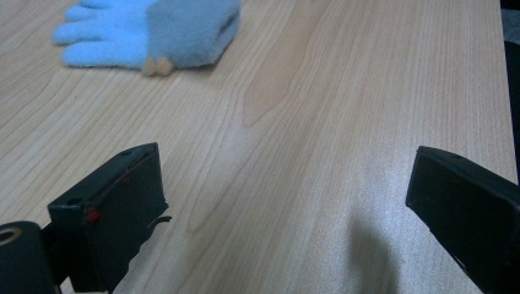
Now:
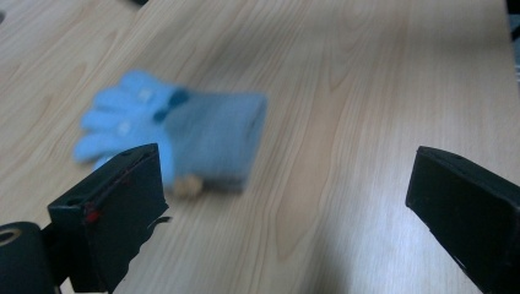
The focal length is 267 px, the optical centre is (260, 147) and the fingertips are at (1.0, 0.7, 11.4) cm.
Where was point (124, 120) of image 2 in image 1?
[107, 12]
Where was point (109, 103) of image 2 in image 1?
[94, 3]
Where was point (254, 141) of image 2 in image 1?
[231, 31]
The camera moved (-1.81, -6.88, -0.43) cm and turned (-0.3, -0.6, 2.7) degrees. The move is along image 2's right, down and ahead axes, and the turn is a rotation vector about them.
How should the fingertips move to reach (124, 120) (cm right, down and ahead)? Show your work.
Match in image 1: (107, 12)
Lens distortion: small
Without the rotation = (107, 12) rotated by (0.3, 0.6, -2.7) degrees = (104, 18)
Disparity in y = 18 - 120 = -102 px
Pixels from centre = 18 - 147 = -129 px
Depth = (focal length * move down - pixels from centre * move ahead) / disparity = (267 * (-6.88) - (-129) * (-0.43)) / (-102) = (-1836.96 - 55.47) / (-102) = -1892.43 / (-102) = 18.6 cm
Right of the camera = (x - centre x) * depth / focal length = (124 - 260) * 18.6 / 267 = -9.5 cm
Down from the camera = (y - centre y) * depth / focal length = (120 - 147) * 18.6 / 267 = -1.9 cm
From the fingertips = (right, down, depth) - fingertips = (-9.5, -1.9, 18.6) - (1.0, 0.7, 11.4) = (-10.5, -2.6, 7.2) cm
If I closed now, would that point be between the fingertips? no
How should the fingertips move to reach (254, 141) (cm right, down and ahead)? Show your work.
Match in image 1: (231, 31)
Lens distortion: small
Without the rotation = (231, 31) rotated by (0.3, 0.6, -2.7) degrees = (228, 31)
Disparity in y = 31 - 141 = -110 px
Pixels from centre = 31 - 147 = -116 px
Depth = (focal length * move down - pixels from centre * move ahead) / disparity = (267 * (-6.88) - (-116) * (-0.43)) / (-110) = (-1836.96 - 49.88) / (-110) = -1886.84 / (-110) = 17.2 cm
Right of the camera = (x - centre x) * depth / focal length = (254 - 260) * 17.2 / 267 = -0.4 cm
Down from the camera = (y - centre y) * depth / focal length = (141 - 147) * 17.2 / 267 = -0.4 cm
From the fingertips = (right, down, depth) - fingertips = (-0.4, -0.4, 17.2) - (1.0, 0.7, 11.4) = (-1.4, -1.1, 5.8) cm
If I closed now, would that point be between the fingertips? no
